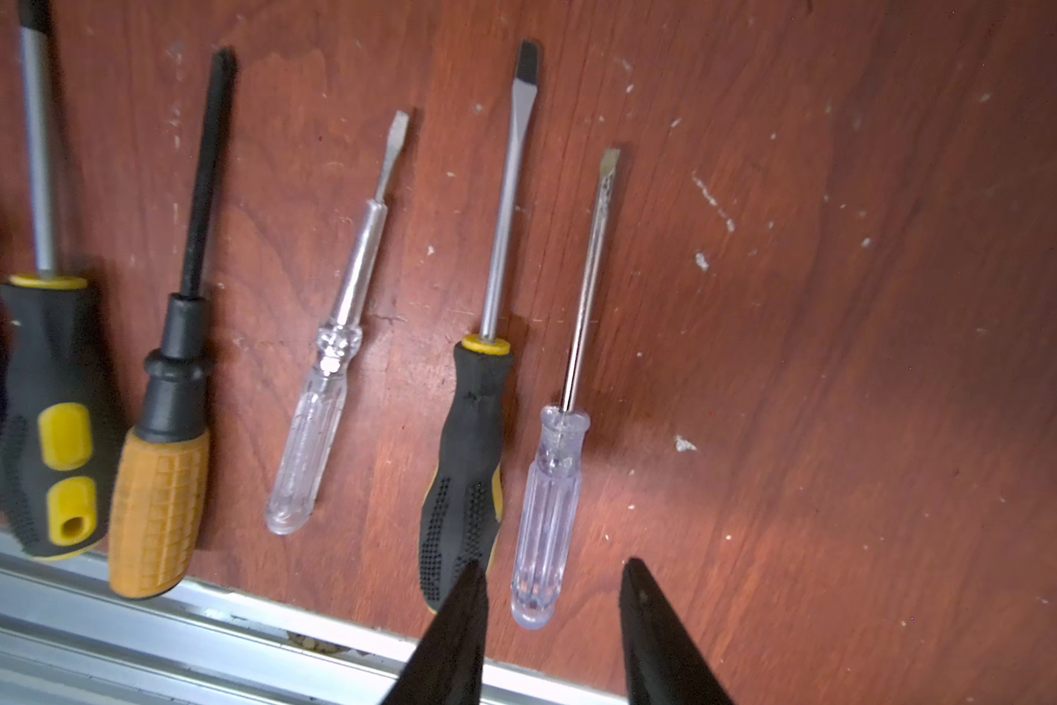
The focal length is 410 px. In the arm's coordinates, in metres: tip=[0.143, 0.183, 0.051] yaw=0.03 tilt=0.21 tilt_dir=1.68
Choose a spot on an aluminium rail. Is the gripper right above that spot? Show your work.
Aluminium rail: at (186, 618)
Going straight down, the gripper lands at: (566, 492)
Offset right in the picture ≈ -0.153 m
Offset up in the picture ≈ -0.063 m
Picture right, in the arm's axes = (cos(yaw), sin(yaw)) = (cos(0.03), sin(0.03)) = (1.000, 0.030)
Picture up, in the arm's axes = (-sin(yaw), cos(yaw)) = (-0.030, 1.000)
Move = offset right · picture right + offset up · picture up = -0.153 · (1.000, 0.030) + (-0.063) · (-0.030, 1.000) = (-0.151, -0.068) m
Target = tip + move = (0.143, 0.183) + (-0.151, -0.068) = (-0.008, 0.115) m
Distance to move = √((-0.151)² + (-0.068)²) = 0.166 m
Lined up (within 0.02 m)? 0.166 ≥ 0.02, so no
